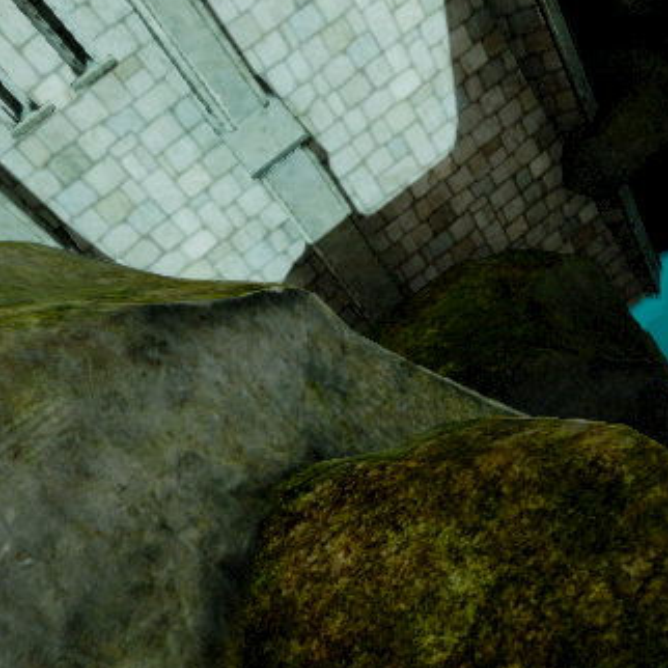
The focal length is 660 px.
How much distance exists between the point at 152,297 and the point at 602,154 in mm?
8829

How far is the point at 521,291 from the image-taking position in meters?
8.54

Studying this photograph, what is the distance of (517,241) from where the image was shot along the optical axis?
11.3 meters

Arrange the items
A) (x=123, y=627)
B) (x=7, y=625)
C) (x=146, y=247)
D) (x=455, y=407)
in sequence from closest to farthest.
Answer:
(x=7, y=625), (x=123, y=627), (x=455, y=407), (x=146, y=247)

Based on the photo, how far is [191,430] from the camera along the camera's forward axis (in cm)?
225

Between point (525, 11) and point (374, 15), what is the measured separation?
85.6 inches

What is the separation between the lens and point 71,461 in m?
1.90

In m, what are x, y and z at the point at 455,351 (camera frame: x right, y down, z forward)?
(1.52, 0.24, 8.06)

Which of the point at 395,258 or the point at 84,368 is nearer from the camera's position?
the point at 84,368

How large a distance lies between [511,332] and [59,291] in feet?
18.7

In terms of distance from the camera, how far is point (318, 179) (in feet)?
30.6

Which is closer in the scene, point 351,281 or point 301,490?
point 301,490

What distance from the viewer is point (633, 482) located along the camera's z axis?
1614 mm

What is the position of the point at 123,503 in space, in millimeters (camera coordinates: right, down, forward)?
(-571, 482, 1930)

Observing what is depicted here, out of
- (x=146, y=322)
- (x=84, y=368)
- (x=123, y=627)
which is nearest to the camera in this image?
(x=123, y=627)

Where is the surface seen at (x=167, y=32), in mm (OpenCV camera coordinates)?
(-1771, -3325, 8392)

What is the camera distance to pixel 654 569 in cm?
142

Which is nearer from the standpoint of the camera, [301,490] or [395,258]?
[301,490]

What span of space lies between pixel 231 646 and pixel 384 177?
9129mm

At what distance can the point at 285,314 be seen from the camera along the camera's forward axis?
3056 millimetres

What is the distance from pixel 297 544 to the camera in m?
2.02

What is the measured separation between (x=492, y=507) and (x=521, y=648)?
1.33ft

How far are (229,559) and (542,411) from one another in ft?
21.2
